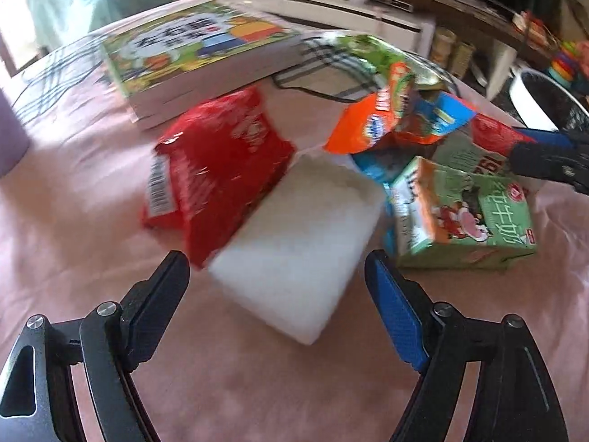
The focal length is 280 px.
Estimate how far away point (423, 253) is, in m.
0.11
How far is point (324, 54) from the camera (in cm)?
25.5
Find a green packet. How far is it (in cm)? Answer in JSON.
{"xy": [457, 218], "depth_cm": 10.8}
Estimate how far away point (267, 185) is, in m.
0.13
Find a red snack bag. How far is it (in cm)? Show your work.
Position in the image: (223, 155)
Endpoints: (169, 128), (257, 202)
Apparent size = sqrt((257 - 169)**2 + (202 - 128)**2) = 115 px
Physical size ~ 5.3 cm
Distance from the camera = focal length * physical size / apparent size = 280 * 5.3 / 115 = 12.9 cm
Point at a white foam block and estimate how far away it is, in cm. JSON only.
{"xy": [288, 265], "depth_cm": 10.1}
